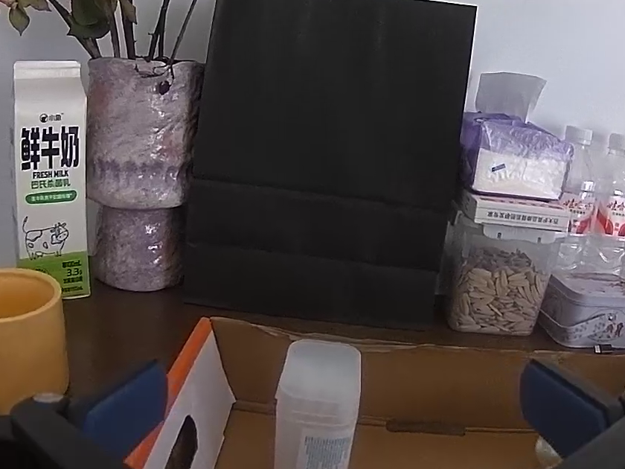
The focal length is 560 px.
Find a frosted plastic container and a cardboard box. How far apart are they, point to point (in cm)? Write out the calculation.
Frosted plastic container: pixel (318, 397), depth ~ 27.5 cm
Cardboard box: pixel (442, 413), depth ~ 38.7 cm
Difference across the image ~ 9.8 cm
Depth difference = 38.7 - 27.5 = 11.2 cm
Distance = sqrt(difference across the image**2 + depth difference**2) = sqrt(9.8**2 + 11.2**2) = 14.9 cm
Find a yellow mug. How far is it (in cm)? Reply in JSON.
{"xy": [4, 353], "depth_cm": 30.5}
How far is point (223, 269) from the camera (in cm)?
55.4
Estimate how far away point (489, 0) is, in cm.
59.6
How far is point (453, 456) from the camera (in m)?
0.359
